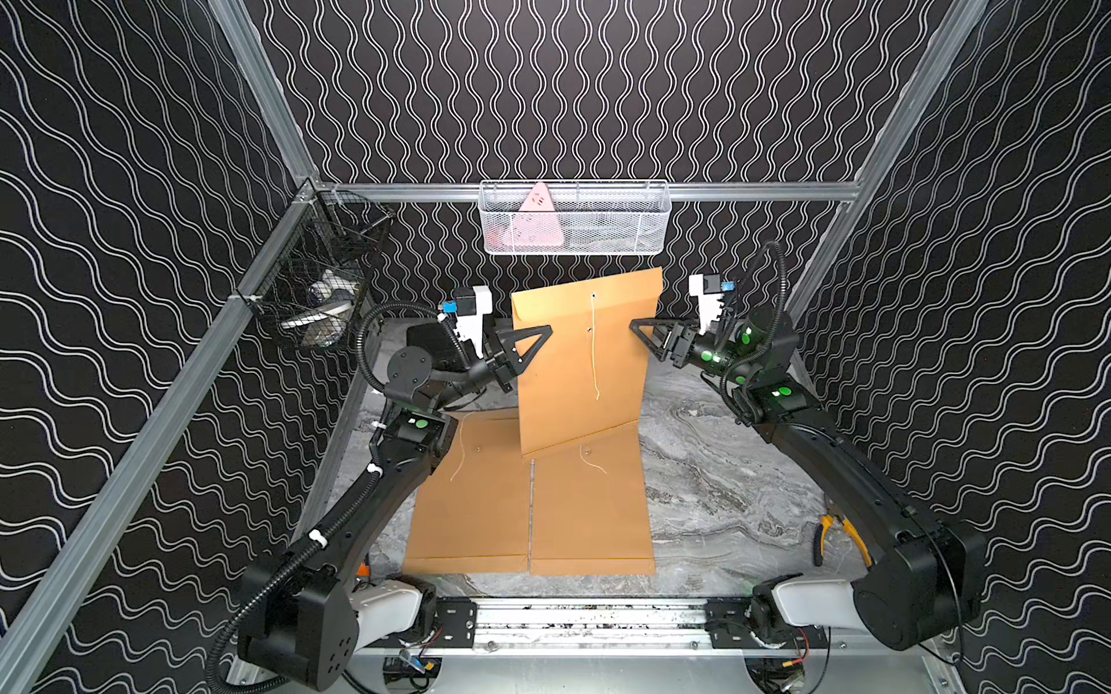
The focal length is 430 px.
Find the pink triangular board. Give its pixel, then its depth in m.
(536, 224), 0.880 m
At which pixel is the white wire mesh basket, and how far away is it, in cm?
(637, 217), 86.1 cm
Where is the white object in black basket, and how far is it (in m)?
(331, 297), 0.880 m
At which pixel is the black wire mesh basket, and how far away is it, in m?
(310, 291), 0.852 m
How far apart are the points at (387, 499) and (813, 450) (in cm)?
54.8
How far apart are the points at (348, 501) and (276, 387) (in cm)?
50.6
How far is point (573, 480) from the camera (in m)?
0.926
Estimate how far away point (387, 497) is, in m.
0.499
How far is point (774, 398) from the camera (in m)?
0.572
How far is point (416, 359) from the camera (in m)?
0.528
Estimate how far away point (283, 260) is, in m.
0.793
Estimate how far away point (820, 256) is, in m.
1.069
